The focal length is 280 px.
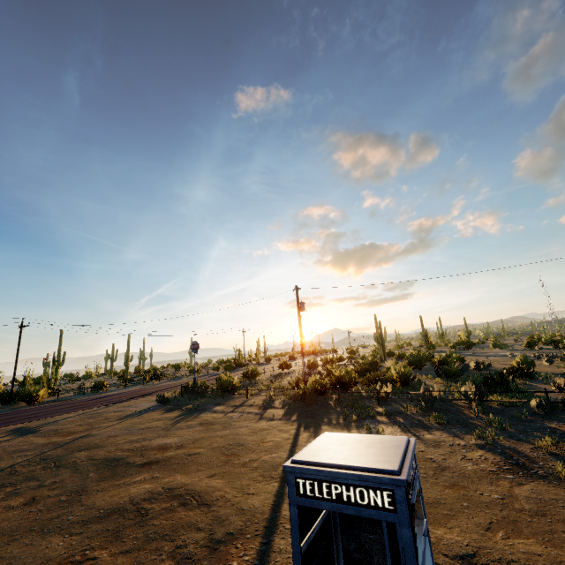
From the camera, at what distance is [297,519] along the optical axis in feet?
7.86

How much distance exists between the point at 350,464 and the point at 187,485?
8.08m

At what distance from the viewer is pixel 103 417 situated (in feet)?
60.8

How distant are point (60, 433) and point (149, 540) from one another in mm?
13087

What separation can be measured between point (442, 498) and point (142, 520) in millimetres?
7165

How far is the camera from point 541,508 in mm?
6059

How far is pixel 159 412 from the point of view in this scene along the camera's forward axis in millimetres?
18750

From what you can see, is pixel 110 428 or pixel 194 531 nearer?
pixel 194 531

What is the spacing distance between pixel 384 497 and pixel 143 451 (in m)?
12.3

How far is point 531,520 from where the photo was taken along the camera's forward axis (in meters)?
5.73

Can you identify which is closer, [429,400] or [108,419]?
[429,400]

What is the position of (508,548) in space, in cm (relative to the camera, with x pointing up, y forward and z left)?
(-470, 499, -399)

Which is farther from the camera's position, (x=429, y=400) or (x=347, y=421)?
(x=429, y=400)

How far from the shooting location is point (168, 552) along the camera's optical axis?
219 inches

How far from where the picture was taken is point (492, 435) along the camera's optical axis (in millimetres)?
9992

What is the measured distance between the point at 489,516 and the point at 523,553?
1.18 m

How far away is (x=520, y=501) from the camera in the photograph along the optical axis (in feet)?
20.8

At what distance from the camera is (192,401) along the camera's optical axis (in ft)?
73.5

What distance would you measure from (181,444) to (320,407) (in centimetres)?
857

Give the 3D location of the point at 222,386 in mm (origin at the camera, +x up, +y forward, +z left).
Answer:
(-9122, 24844, 5318)

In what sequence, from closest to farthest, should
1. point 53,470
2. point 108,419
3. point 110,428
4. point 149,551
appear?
point 149,551, point 53,470, point 110,428, point 108,419

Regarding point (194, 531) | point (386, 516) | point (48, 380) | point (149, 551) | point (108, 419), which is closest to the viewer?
point (386, 516)

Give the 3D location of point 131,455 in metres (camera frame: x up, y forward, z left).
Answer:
(-6.71, 10.92, 5.82)
